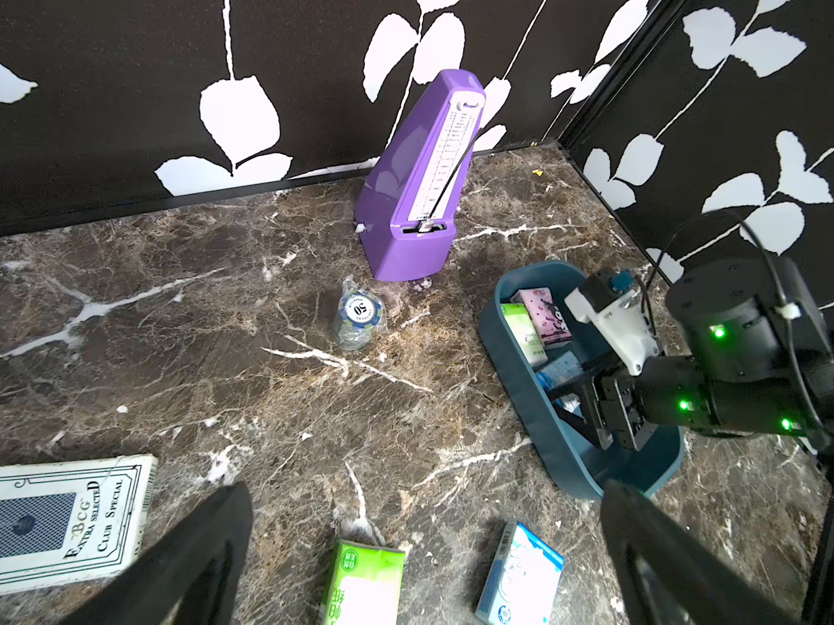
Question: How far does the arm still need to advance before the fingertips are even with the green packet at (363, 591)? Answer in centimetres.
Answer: The green packet at (363, 591) is 7.3 cm ahead.

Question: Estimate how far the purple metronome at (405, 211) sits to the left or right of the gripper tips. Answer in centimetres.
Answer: Approximately 2.8 cm to the left.

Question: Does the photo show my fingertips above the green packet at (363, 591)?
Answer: Yes.

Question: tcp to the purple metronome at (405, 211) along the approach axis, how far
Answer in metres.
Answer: Approximately 0.296 m.

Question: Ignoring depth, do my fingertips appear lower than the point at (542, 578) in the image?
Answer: No.

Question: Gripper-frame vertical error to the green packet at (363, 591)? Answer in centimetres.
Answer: Shift 19.5 cm down.

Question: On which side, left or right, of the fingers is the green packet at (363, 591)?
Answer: Should be left.

